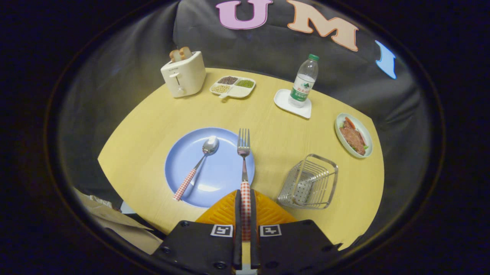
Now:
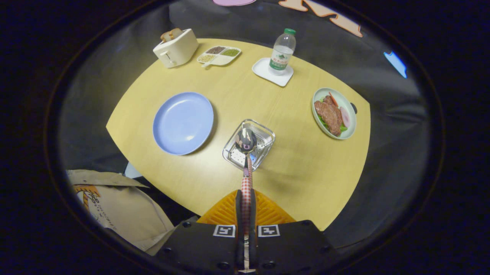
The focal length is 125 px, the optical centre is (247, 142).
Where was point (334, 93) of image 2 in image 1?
[349, 117]
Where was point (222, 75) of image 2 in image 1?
[244, 109]
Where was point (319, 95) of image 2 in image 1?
[338, 122]
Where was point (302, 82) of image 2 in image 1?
[320, 112]
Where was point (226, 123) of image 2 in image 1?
[265, 163]
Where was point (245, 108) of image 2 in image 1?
[280, 145]
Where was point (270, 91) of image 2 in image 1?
[298, 124]
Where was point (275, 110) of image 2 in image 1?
[309, 144]
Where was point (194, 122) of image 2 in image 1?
[224, 164]
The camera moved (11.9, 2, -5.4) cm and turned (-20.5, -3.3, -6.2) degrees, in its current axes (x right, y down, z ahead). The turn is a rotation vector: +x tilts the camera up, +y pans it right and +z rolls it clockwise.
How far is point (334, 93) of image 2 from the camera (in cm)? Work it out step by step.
Same point in image 1: (349, 117)
Lens distortion: too large to triangulate
Estimated depth ≈ 35.3 cm
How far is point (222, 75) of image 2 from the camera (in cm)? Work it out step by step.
Same point in image 1: (244, 109)
Lens distortion: too large to triangulate
Estimated depth ≈ 37.9 cm
